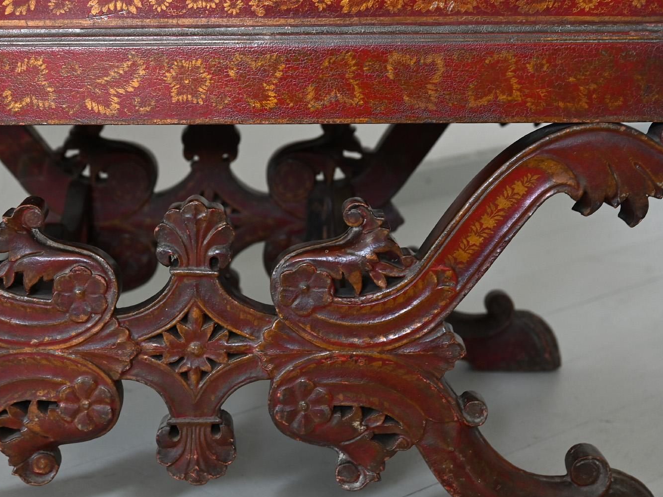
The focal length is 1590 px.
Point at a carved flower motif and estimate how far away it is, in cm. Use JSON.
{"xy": [195, 346], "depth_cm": 114.2}
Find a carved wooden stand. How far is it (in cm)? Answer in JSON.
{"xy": [201, 331], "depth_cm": 113.9}
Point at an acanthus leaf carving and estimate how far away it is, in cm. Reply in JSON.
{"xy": [626, 168], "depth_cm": 109.8}
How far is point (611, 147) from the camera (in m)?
1.094
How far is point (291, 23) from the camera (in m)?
1.058
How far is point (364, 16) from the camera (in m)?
1.058
